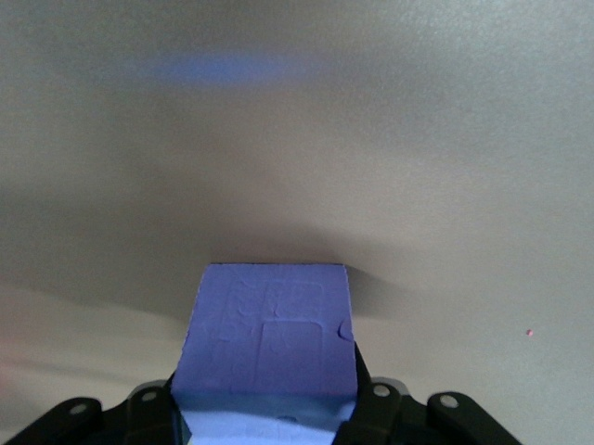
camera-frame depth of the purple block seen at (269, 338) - 12.2 centimeters
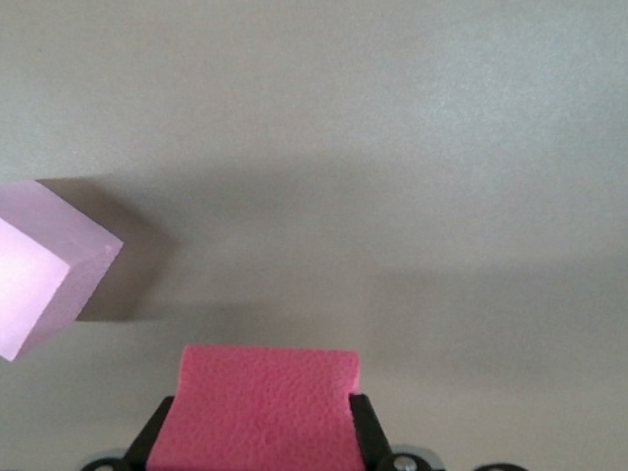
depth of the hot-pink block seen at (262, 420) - 13.4 centimeters
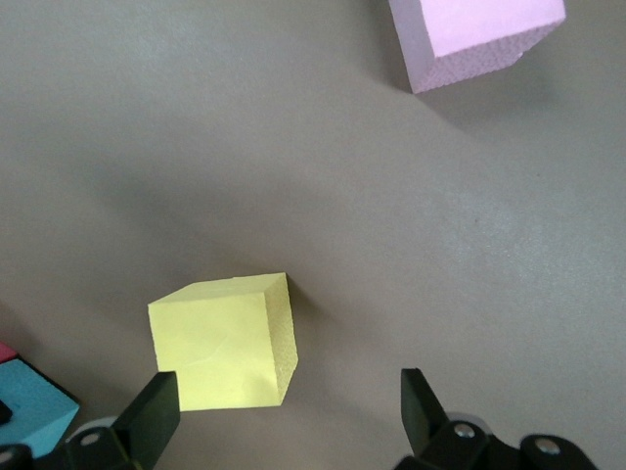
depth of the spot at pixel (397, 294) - 24.3 centimeters
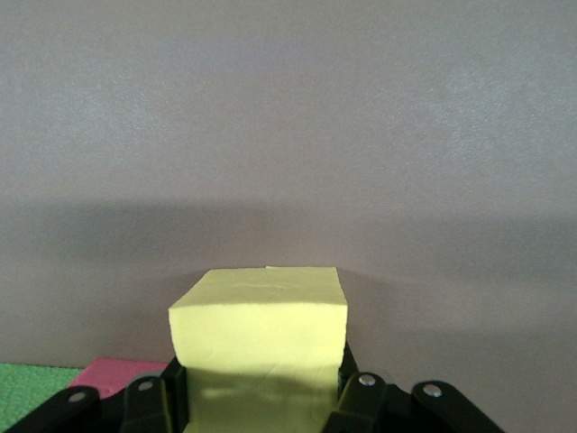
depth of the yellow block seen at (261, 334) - 12.1 centimeters
